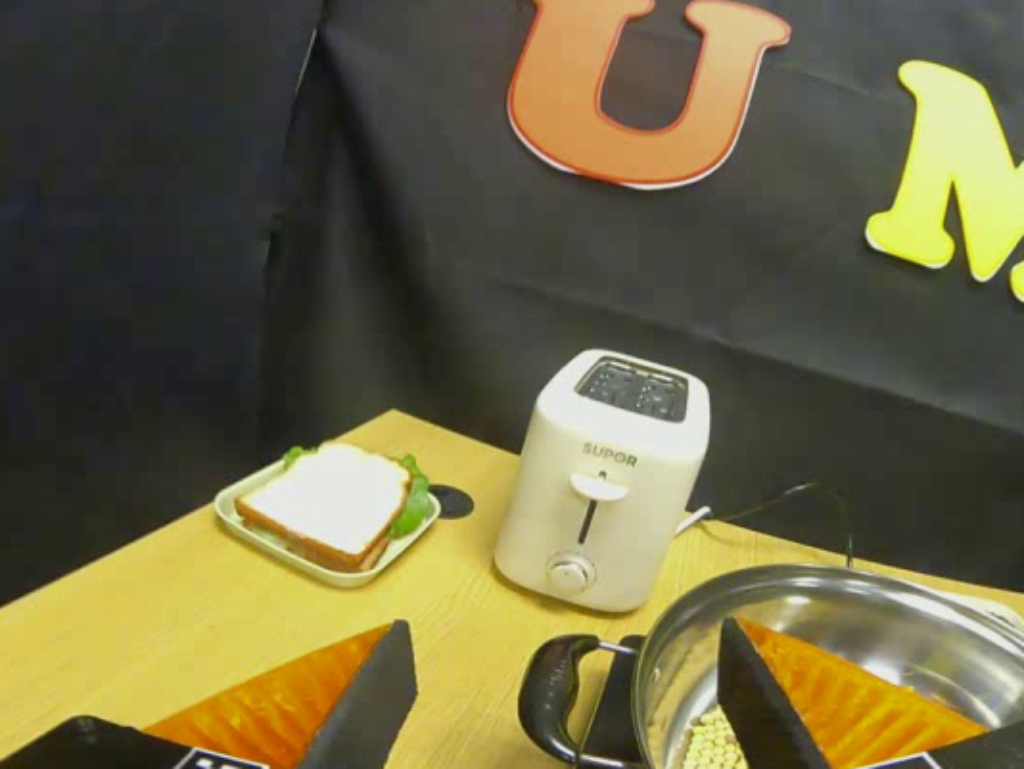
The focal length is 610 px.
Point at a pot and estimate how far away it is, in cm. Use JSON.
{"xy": [844, 620], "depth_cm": 27.9}
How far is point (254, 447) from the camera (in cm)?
71.6
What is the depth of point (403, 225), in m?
0.669
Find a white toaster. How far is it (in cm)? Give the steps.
Pixel: (622, 409)
Endpoints: (522, 454), (685, 505)
Size in the image = √((685 - 522)² + (505 - 454)²) = 171 px
Physical size ≈ 11.2 cm
Distance from the camera = focal length · physical size / size in the image = 610 · 11.2 / 171 = 40.0 cm
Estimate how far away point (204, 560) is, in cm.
33.1
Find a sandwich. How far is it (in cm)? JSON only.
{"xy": [340, 501], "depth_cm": 39.8}
